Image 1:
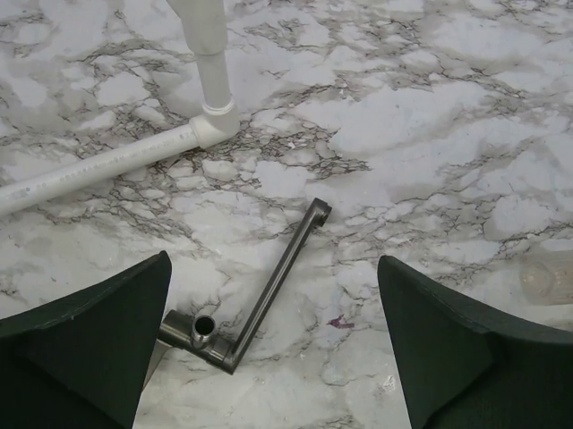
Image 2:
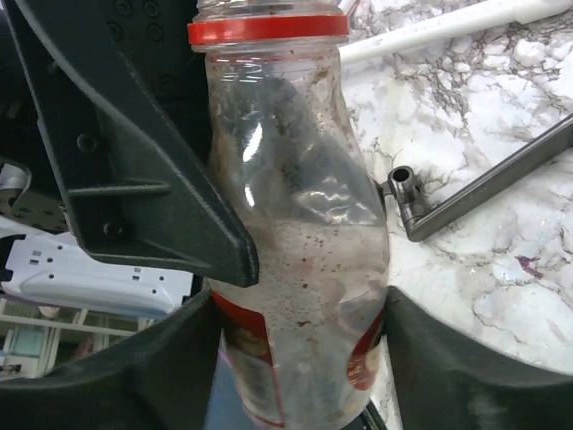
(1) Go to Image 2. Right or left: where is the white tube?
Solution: right
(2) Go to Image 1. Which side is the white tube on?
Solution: left
